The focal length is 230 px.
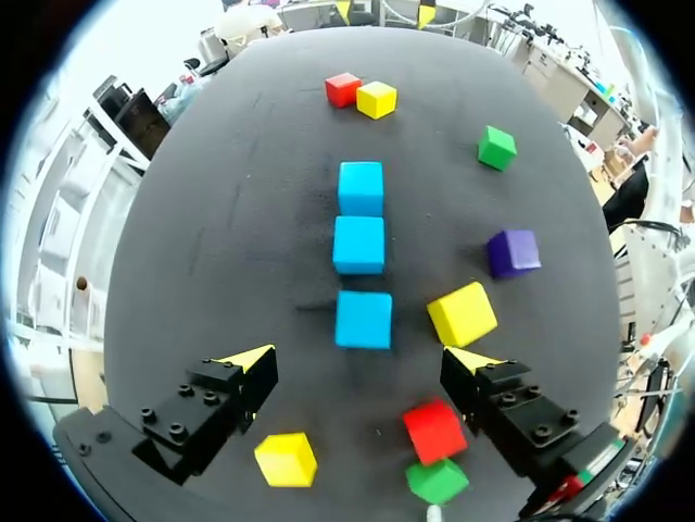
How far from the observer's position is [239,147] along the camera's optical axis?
0.205 meters

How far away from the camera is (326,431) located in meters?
0.131

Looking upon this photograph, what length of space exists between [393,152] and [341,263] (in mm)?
127

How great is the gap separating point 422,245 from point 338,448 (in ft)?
0.544

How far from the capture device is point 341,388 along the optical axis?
0.461ft

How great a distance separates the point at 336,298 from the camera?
6.22 inches

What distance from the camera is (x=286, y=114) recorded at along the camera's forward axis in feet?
0.713

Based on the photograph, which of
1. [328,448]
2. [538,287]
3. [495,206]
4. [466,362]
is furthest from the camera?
[495,206]

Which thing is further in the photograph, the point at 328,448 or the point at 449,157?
the point at 449,157

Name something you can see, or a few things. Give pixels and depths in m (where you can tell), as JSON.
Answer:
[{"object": "red cube", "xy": [434, 430], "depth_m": 0.105}, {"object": "yellow cube", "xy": [464, 312], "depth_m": 0.124}, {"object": "green cube", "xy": [439, 480]}]

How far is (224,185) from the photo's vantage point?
0.190 metres

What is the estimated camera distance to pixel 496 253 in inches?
5.97

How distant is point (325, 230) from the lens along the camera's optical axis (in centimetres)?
17.2

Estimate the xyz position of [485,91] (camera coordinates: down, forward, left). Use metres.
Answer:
(-0.273, 0.238, -0.200)

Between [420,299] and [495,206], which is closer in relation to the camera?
[420,299]

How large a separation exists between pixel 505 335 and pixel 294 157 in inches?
9.50

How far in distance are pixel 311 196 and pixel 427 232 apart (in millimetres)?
99

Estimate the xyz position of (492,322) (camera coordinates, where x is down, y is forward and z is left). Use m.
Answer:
(0.035, 0.121, -0.083)
